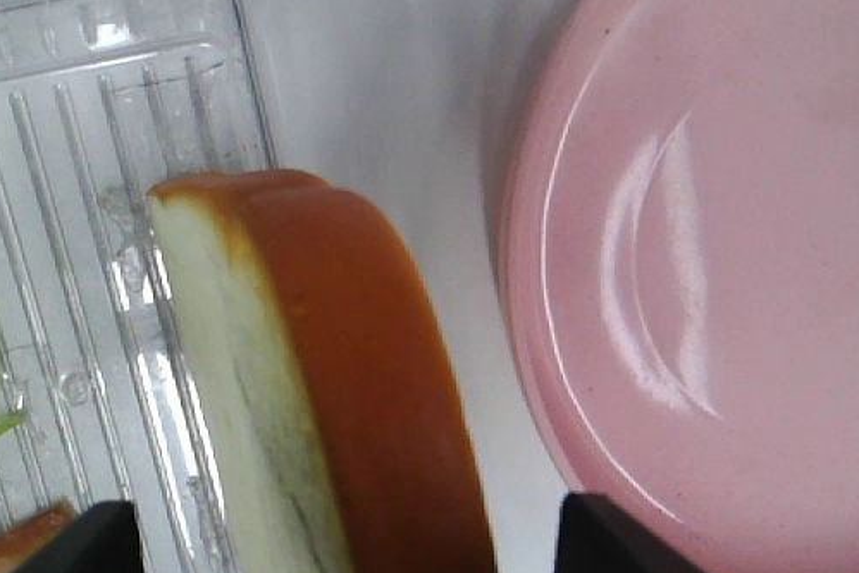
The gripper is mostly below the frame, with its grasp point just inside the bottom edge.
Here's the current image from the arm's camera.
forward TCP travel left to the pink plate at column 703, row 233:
122 millimetres.
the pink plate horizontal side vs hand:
Right.
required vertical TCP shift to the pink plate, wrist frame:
Up by 16 millimetres.
